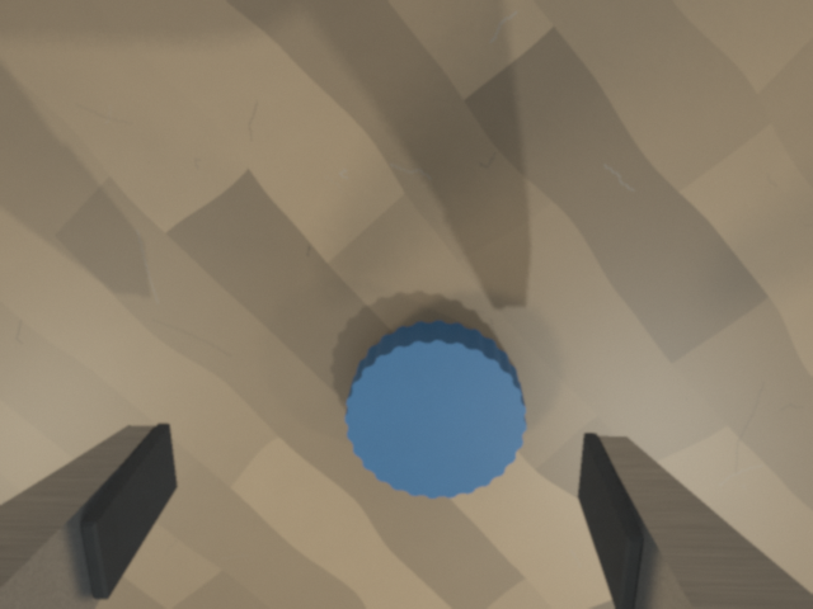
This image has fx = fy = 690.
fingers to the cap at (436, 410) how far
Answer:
1.1 inches
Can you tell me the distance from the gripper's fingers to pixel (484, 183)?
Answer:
2.5 inches
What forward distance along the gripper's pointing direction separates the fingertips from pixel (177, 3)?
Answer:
1.4 inches
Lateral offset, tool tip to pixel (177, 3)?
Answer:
left: 1.6 inches
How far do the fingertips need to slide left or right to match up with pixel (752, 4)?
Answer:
right: 2.8 inches
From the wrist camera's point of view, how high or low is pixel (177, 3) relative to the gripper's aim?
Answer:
up: 3.3 inches
